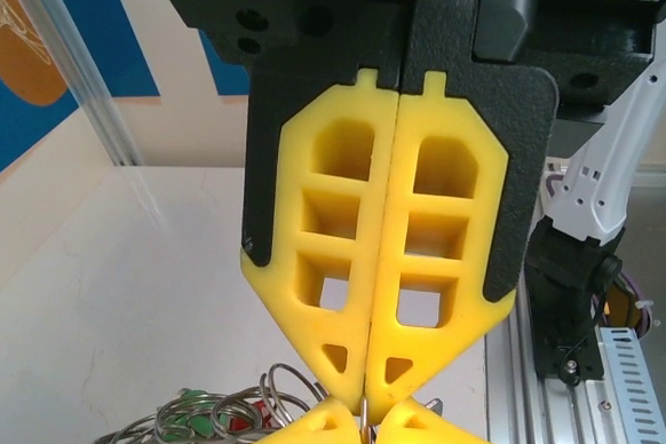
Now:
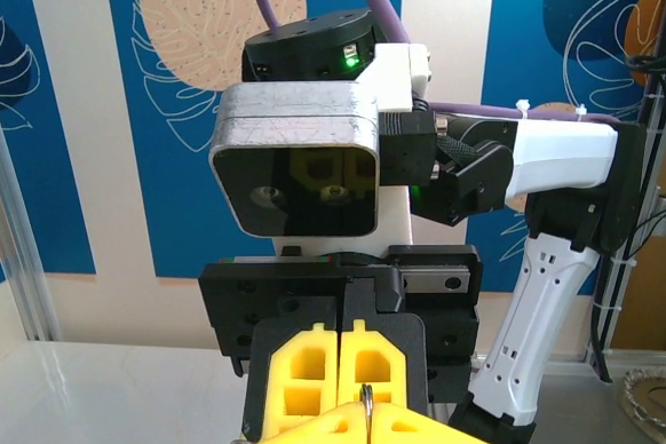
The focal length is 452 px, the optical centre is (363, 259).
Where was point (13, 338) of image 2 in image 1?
[100, 164]
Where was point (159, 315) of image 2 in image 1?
[228, 135]
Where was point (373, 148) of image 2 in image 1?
moved
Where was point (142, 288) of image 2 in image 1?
[207, 109]
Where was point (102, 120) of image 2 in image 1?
out of view
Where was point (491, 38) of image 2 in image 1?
out of view
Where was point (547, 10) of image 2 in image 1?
out of view
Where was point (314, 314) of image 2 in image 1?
moved
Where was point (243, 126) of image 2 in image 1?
moved
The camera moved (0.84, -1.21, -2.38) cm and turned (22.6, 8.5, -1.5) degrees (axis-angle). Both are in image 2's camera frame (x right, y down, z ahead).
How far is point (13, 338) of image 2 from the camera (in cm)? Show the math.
Same point in image 1: (100, 164)
Lens distortion: small
Corrected for the turn = (100, 164) rotated by (-22.6, -8.5, 1.5) degrees = (4, 336)
Disparity in x = 4 - 13 = -9 px, too small to triangulate
Estimated depth ≈ 80.0 cm
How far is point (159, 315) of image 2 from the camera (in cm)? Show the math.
Same point in image 1: (228, 135)
Lens distortion: small
Corrected for the turn = (228, 135) rotated by (-22.6, -8.5, 1.5) degrees = (157, 311)
Disparity in y = 311 - 315 = -4 px, too small to triangulate
Estimated depth ≈ 82.9 cm
